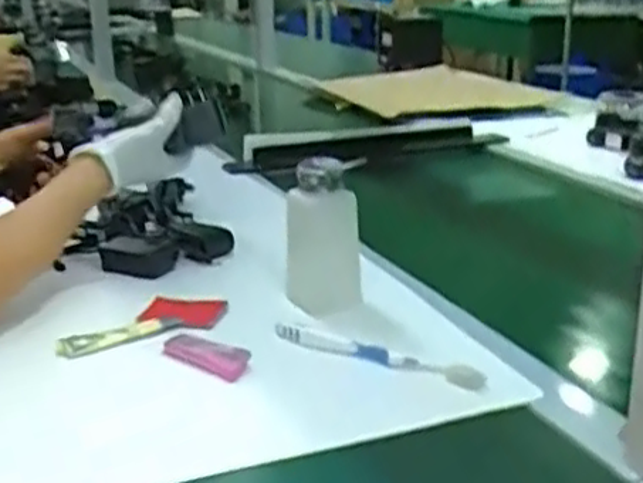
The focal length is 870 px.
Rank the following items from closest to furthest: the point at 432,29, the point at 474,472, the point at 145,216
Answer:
the point at 474,472 < the point at 145,216 < the point at 432,29

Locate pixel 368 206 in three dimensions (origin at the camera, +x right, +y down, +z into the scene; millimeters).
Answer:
(77, -57, 1440)

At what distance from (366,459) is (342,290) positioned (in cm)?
30.7

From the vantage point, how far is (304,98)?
2.159 metres

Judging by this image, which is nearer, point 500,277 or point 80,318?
point 80,318

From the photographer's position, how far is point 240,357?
26.19 inches

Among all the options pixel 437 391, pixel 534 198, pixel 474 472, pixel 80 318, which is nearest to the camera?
pixel 474 472

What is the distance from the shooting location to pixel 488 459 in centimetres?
59.2

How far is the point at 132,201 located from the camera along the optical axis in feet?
3.397

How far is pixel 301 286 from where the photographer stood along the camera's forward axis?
85.0cm

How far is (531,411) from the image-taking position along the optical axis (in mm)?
609

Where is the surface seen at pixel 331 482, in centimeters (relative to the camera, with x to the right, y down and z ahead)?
(0.6, 15.7, 56.8)

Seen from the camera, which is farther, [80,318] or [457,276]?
[457,276]

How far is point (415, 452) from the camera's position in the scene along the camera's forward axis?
58.2 cm

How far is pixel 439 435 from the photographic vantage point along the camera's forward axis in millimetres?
590

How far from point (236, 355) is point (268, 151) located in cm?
72.4

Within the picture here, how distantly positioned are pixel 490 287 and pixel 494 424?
3.719 feet

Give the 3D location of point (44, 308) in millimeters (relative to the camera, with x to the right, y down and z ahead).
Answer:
(-261, 64, 825)

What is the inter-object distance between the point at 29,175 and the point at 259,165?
18.40 inches

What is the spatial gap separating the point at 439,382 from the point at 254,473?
179mm

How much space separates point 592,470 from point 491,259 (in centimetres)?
106.3

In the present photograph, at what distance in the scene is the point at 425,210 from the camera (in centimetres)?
149.5

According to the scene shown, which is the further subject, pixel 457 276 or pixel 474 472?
pixel 457 276
